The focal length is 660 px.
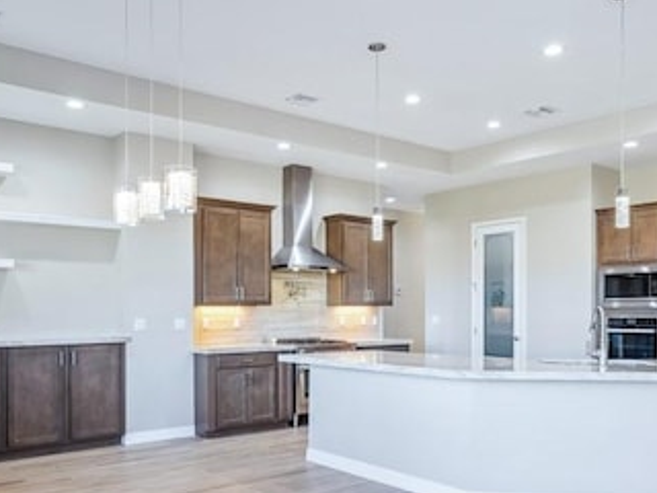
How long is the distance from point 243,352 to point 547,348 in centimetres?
358

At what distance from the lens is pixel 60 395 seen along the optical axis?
553 centimetres

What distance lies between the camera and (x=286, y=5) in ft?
14.1

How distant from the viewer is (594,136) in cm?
671

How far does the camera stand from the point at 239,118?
6.18 meters

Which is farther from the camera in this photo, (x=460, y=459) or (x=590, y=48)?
(x=590, y=48)

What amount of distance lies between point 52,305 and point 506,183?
5400 mm

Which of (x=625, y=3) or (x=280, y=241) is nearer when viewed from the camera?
(x=625, y=3)

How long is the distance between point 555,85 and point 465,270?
10.9ft

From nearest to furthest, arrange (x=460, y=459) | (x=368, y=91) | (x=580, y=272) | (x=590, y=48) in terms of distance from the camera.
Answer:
(x=460, y=459)
(x=590, y=48)
(x=368, y=91)
(x=580, y=272)

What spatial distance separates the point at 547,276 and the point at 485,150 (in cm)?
161

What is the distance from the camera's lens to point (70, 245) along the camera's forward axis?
20.1 feet

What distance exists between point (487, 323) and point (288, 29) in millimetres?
4897

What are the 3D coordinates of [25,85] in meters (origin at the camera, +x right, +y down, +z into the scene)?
(-2.26, -1.19, 4.93)

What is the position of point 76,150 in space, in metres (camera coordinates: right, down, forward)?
(-2.38, -0.89, 6.21)

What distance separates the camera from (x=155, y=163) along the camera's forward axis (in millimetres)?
6273

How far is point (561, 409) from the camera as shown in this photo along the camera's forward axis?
4.09m

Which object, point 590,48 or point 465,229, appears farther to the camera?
point 465,229

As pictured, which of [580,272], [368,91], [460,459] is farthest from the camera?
[580,272]

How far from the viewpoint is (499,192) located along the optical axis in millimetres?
8306

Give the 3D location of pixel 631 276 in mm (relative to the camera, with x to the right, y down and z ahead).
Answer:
(3233, 337, 7185)

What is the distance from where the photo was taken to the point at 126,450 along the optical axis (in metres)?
5.67

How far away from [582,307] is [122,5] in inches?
221
